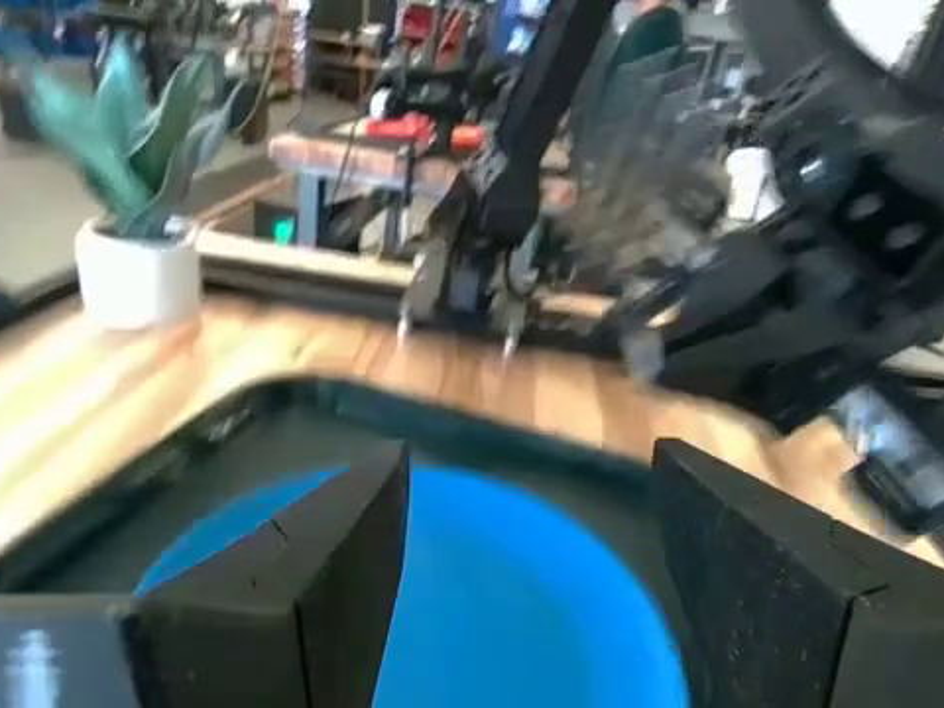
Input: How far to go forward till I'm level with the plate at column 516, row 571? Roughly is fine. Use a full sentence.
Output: Only counting the approach direction, the plate at column 516, row 571 is forward of the fingertip plane by 20 cm.
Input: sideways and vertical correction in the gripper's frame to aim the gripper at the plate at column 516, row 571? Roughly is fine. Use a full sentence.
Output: The alignment correction needed for the plate at column 516, row 571 in the gripper's frame is 1 cm right and 18 cm down.
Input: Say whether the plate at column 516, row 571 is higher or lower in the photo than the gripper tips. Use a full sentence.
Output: In the photo, the plate at column 516, row 571 appears lower than the gripper tips.
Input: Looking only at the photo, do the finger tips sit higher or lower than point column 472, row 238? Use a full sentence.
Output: In the photo, the finger tips appear lower than point column 472, row 238.
